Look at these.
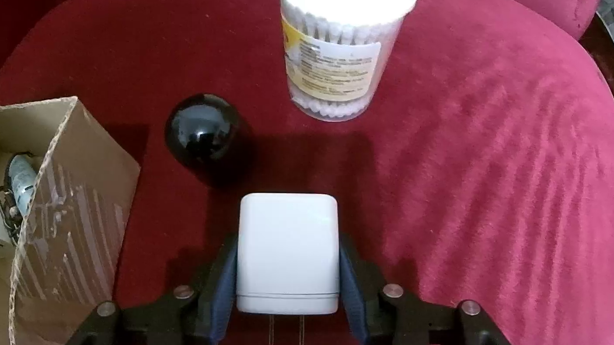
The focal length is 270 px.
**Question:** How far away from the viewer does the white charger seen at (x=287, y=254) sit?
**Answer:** 101mm.

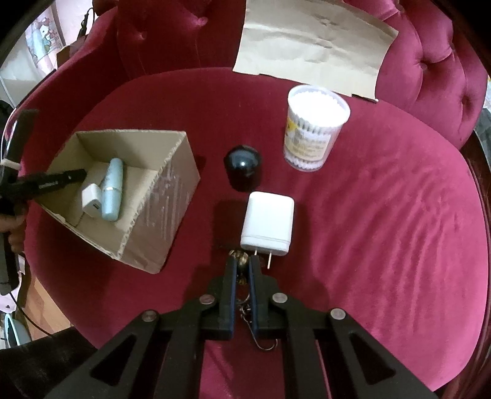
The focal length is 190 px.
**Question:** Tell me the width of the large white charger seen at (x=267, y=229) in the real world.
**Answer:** 42mm.

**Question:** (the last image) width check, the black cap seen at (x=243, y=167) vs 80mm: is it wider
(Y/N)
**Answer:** N.

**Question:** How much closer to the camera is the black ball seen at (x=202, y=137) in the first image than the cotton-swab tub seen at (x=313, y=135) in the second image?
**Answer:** 39mm.

